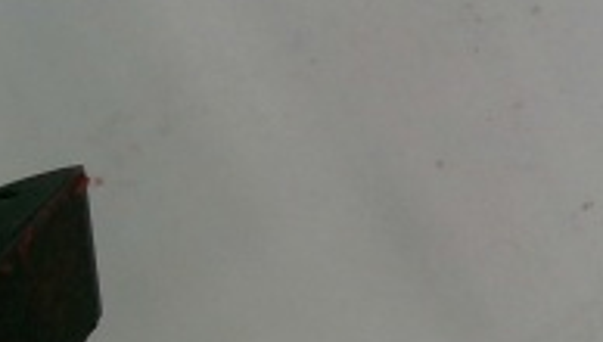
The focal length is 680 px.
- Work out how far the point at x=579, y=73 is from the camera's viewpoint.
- Somewhere near 0.224 metres.
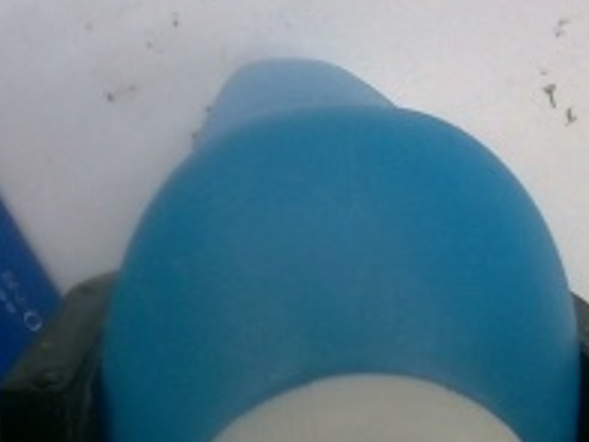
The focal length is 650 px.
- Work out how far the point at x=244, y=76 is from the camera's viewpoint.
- Somewhere near 0.195 metres.
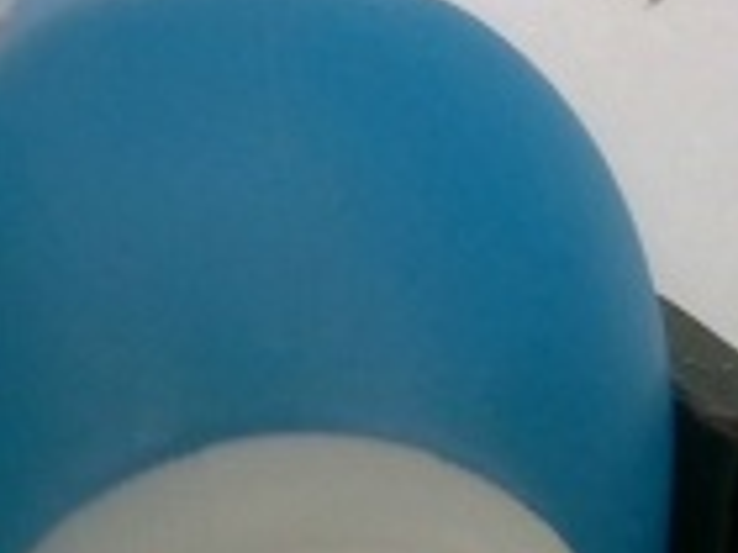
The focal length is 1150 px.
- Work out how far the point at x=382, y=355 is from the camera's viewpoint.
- Somewhere near 0.069 metres.
